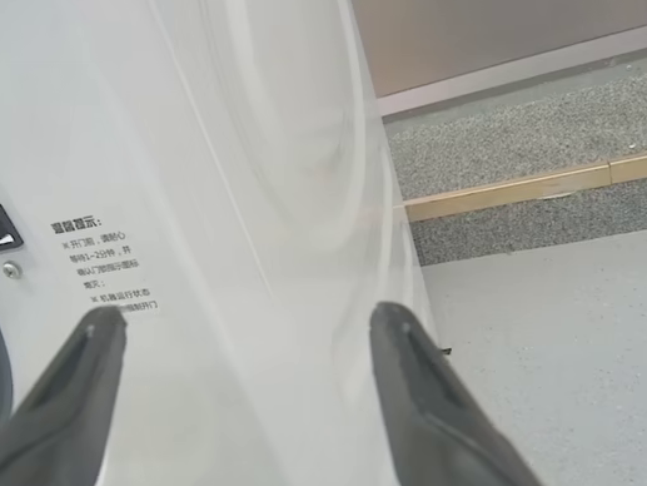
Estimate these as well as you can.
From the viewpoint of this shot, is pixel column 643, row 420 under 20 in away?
no
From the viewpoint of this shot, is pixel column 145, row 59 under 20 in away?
yes
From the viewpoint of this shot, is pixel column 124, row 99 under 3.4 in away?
no
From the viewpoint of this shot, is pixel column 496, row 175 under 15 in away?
no
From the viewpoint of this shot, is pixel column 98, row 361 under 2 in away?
no
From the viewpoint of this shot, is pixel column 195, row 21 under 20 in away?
yes
